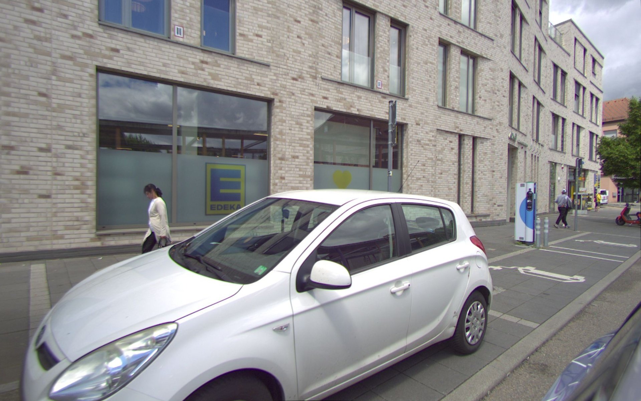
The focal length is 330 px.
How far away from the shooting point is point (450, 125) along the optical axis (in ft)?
42.5

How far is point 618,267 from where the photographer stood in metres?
6.98

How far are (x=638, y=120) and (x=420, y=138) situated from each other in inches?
553

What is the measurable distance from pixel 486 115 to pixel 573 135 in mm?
17457

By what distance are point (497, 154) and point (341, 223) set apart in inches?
559

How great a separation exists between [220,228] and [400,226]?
2233 millimetres

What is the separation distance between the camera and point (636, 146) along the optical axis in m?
16.7

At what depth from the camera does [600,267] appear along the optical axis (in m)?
6.92

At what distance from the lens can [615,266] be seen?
7080mm

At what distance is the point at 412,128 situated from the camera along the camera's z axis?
463 inches

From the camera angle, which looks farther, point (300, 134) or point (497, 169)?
point (497, 169)

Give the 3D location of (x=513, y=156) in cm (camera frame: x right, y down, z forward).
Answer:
(1034, -204, 1739)

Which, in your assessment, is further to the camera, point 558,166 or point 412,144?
point 558,166

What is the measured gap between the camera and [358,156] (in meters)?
11.1

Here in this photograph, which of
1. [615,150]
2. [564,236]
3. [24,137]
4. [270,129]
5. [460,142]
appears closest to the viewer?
[24,137]

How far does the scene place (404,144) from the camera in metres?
11.8

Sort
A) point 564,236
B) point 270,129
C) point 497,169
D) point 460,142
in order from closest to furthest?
point 270,129
point 564,236
point 460,142
point 497,169

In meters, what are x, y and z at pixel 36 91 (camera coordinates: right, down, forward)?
(-5.15, -1.86, 6.09)

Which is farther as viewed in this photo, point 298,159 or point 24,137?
point 298,159

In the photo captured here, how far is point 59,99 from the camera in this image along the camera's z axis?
6.30m

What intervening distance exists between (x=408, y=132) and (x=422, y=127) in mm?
732

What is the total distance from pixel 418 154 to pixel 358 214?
10.2 metres

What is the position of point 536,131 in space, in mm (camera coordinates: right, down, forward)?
(13334, -3788, 20068)
